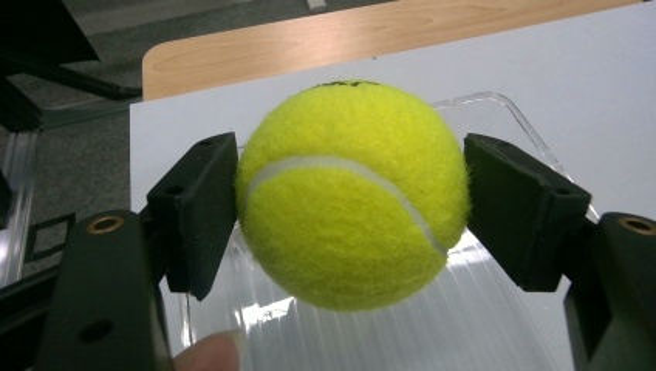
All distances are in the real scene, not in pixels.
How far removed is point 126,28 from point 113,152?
0.625 meters

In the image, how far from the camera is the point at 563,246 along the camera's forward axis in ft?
0.242

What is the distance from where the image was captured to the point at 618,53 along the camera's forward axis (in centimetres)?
29.1

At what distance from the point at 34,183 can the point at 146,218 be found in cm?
125.3

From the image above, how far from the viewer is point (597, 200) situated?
0.216m

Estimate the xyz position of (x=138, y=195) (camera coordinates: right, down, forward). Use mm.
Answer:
(-125, 6, 220)

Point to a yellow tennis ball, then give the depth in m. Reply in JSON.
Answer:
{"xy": [351, 194], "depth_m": 0.065}

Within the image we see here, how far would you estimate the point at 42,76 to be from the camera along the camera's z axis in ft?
3.287

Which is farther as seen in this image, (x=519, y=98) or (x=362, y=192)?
(x=519, y=98)

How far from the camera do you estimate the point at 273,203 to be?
0.228 ft

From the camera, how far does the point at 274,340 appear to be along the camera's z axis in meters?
0.167

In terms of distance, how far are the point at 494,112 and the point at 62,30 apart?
3.903 ft

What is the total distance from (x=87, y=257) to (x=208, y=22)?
61.63 inches

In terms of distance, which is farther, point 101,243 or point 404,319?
point 404,319

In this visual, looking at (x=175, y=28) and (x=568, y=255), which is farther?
(x=175, y=28)

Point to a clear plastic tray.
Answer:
[495, 308]

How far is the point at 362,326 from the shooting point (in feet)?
0.565

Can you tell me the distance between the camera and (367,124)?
6.9 cm

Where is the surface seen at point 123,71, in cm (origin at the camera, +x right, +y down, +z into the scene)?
(-76.1, -42.4, 123.8)
